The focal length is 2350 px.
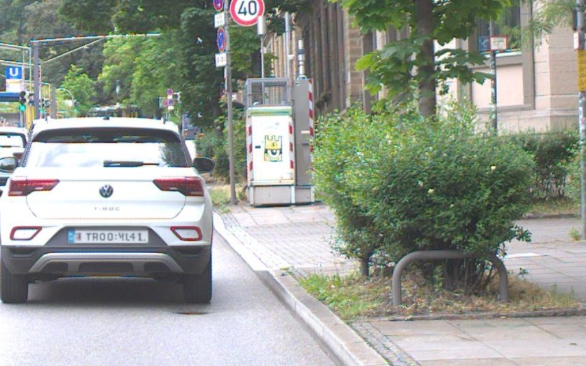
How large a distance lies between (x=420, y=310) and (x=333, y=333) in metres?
0.71

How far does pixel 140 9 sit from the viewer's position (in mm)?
66456

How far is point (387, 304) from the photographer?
54.3ft

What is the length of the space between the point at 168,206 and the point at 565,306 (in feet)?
12.1

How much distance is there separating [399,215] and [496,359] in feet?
9.64

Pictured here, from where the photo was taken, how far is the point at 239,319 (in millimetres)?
18072

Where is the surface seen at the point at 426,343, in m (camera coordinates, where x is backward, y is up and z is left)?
(-14.38, -0.97, -0.82)

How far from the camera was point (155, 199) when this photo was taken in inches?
724

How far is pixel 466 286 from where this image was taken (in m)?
16.1

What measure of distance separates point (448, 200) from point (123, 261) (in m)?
3.43

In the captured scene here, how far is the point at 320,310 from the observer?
17.6 metres

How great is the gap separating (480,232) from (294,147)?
21.8 m

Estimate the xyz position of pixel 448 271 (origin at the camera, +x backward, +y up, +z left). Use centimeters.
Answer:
(-1664, -62, -109)

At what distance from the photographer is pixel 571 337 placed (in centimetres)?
1464

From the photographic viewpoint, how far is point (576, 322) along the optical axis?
1559 centimetres

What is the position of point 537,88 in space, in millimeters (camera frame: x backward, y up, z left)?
(-36918, 1467, -3820)

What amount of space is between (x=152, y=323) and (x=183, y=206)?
117 cm

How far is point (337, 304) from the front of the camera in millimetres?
17613
